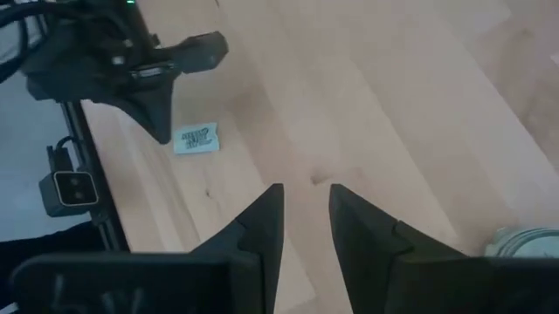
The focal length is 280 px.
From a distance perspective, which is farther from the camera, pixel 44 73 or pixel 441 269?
pixel 44 73

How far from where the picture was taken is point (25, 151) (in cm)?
38.8

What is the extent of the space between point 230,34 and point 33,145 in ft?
1.029

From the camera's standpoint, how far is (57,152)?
34.0cm

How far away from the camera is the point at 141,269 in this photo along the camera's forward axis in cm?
3.4

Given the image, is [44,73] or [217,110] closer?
[44,73]

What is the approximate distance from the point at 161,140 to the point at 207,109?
6.3 cm

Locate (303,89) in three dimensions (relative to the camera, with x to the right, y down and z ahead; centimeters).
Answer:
(2.5, -7.1, 29.7)

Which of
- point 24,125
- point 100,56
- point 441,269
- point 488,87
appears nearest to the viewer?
point 441,269

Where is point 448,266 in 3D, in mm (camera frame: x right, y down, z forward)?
(27, 17, 45)

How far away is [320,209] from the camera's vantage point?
278mm

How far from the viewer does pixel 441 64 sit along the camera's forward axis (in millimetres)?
265

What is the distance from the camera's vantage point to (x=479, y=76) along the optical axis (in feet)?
0.839

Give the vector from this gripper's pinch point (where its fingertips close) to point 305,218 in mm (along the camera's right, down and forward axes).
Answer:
(15, 42, 171)

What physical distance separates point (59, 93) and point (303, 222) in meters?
0.249

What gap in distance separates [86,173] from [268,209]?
0.340m

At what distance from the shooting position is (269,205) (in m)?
0.086

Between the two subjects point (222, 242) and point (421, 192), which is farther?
point (421, 192)

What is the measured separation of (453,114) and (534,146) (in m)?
0.067

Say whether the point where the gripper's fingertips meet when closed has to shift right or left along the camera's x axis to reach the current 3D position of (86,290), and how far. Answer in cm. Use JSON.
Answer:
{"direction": "left", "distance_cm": 3.4}

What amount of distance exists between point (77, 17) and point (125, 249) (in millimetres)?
245

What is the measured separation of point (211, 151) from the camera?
0.315 metres

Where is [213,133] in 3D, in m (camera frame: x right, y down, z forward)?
(-0.073, -0.026, 0.317)

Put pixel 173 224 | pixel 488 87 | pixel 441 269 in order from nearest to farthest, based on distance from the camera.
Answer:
1. pixel 441 269
2. pixel 488 87
3. pixel 173 224

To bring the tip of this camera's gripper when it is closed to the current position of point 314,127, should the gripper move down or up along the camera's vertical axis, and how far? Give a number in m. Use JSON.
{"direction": "up", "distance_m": 0.048}

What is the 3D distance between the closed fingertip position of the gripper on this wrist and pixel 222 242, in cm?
5.1

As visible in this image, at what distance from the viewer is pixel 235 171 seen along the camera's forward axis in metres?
0.305
